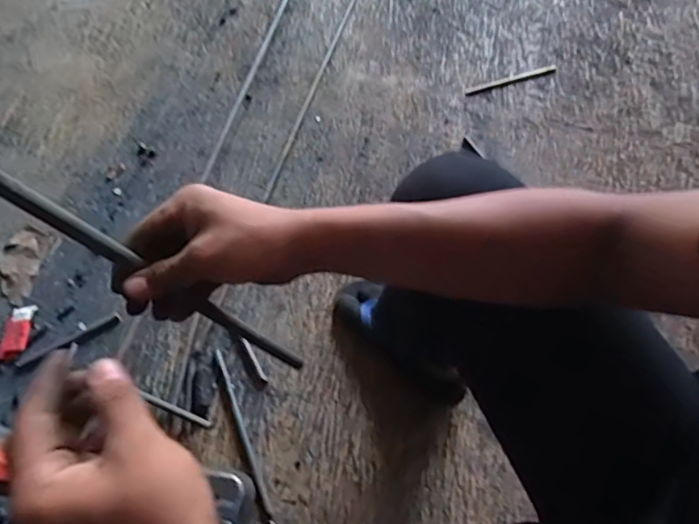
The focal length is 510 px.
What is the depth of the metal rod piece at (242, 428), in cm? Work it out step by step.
Opposite edges: (214, 350), (269, 523)
True size ~ 27.9 cm
Apparent size = sqrt((269 - 214)**2 + (523 - 350)**2) = 182 px
Depth = focal length * true size / apparent size = 510 * 27.9 / 182 = 78.2 cm
